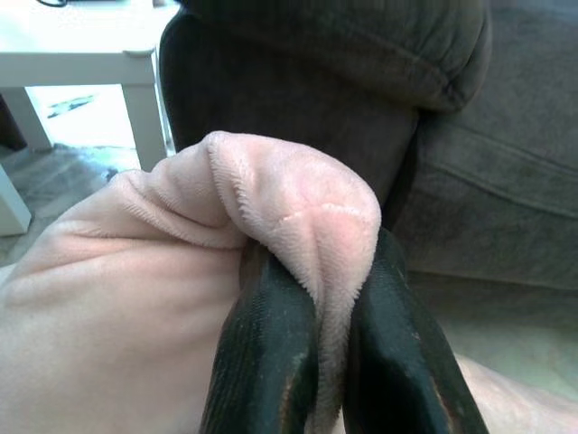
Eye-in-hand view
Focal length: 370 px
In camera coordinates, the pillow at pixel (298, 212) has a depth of 6.4 cm.
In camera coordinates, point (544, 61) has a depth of 35.5 cm.
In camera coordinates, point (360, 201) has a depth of 7.0 cm.
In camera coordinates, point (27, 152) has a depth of 86.8 cm.
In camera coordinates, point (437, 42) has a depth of 22.8 cm.
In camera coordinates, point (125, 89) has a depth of 54.2 cm.
